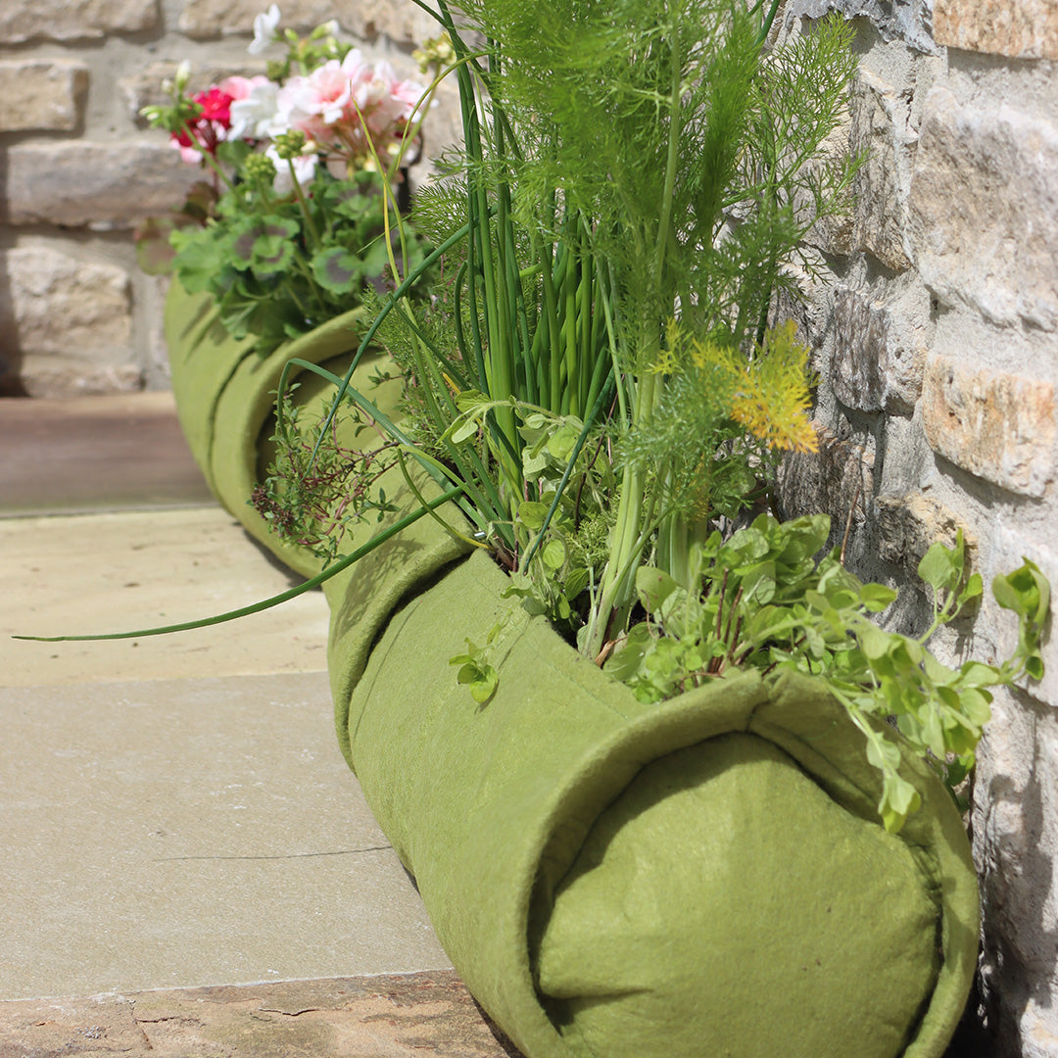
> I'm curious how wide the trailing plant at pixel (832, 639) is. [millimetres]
It's about 181 mm across.
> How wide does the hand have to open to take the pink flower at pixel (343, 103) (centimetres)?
Around 11.4 cm, I'd say.
